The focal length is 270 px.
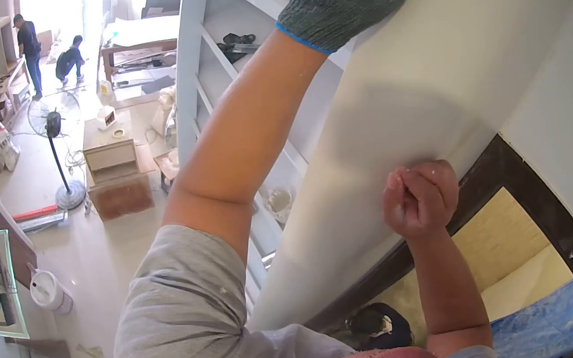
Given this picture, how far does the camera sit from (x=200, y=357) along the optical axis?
0.534 ft

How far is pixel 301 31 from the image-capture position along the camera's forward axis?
0.654 feet

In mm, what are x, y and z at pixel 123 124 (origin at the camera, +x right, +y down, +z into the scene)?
(-1229, -383, 1750)

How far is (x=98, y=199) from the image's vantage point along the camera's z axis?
193.2 cm

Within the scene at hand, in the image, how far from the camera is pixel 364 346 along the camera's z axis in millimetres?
1621

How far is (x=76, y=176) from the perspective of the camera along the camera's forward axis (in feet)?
6.919

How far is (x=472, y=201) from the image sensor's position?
52.3 centimetres

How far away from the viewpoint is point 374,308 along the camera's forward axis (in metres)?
1.681

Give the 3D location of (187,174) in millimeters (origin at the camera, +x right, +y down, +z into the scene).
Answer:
(-105, -4, 275)

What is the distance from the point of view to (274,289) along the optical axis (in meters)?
0.671

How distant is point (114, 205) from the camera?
2.039 metres

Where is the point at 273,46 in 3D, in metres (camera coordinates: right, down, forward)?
(-0.014, -0.118, 0.224)
